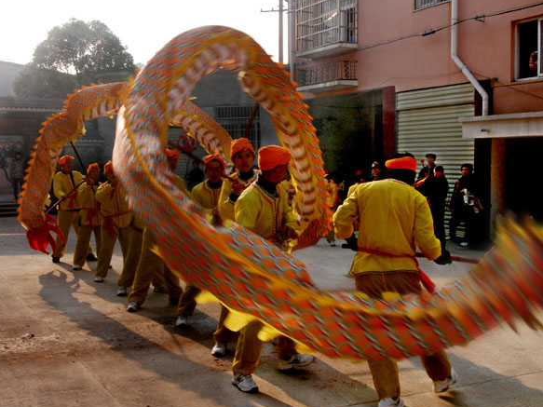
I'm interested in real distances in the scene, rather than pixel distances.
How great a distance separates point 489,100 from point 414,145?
245 cm

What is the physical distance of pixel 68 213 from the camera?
988 centimetres

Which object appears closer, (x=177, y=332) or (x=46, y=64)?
(x=177, y=332)

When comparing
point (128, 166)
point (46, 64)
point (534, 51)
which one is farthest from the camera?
point (46, 64)

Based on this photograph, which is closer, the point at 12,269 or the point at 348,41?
the point at 12,269

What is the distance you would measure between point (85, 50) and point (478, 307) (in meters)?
28.2

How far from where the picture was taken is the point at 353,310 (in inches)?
88.5

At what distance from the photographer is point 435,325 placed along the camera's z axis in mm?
2311

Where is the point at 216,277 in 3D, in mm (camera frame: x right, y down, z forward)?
(-217, 291, 2350)

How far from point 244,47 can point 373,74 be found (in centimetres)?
1230

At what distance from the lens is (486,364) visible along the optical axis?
469 cm

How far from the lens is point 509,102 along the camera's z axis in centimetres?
1192

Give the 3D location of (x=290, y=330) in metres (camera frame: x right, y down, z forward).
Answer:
(0.07, 0.48, 2.26)

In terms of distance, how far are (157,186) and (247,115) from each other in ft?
64.4

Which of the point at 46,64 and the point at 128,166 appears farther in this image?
the point at 46,64

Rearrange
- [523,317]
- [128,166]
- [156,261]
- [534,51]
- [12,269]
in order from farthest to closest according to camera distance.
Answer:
[534,51], [12,269], [156,261], [128,166], [523,317]

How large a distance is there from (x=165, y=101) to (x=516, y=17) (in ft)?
34.7

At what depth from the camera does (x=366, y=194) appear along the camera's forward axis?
4019 mm

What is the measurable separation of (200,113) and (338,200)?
5672 mm

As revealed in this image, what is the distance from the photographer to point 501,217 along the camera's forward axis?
8.25 ft

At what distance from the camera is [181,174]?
23508 millimetres

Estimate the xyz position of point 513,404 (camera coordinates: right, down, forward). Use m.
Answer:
(1.60, 1.33, 3.91)

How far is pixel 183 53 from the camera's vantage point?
3311 mm
